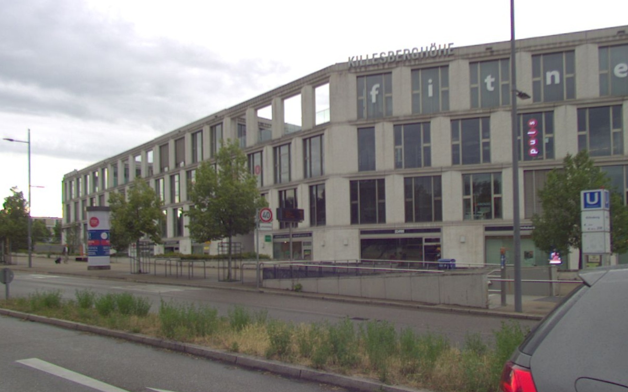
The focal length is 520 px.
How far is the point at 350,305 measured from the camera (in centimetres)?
1693

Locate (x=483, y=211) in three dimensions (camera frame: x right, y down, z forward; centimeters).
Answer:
(1300, 118, 4002)

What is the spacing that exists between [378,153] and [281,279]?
21330mm

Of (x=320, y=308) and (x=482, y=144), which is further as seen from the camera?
(x=482, y=144)

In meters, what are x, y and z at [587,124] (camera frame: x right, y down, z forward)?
(18.70, -4.73, 36.07)

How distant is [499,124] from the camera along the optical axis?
37.5 meters

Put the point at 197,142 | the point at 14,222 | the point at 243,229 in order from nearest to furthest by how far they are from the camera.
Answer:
1. the point at 243,229
2. the point at 14,222
3. the point at 197,142

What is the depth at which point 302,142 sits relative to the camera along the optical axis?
4442 centimetres

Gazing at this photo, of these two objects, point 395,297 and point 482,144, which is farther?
point 482,144

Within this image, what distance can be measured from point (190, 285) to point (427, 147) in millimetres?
22407

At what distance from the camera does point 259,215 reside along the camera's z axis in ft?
70.0

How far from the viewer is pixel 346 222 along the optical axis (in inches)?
1589

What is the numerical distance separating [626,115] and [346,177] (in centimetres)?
1942

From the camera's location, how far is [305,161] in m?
44.4

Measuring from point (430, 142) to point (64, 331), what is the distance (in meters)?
32.9

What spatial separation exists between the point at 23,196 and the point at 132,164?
2660 cm

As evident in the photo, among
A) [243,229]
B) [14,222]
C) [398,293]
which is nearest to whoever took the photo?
[398,293]

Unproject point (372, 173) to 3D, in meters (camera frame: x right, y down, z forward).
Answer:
(4.44, -1.63, 39.96)

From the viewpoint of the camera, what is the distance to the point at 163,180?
64235 millimetres

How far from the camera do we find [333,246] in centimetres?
4037

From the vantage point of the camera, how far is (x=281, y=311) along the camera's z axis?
14508mm

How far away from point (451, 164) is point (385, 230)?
6.75 m

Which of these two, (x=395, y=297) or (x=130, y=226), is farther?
(x=130, y=226)
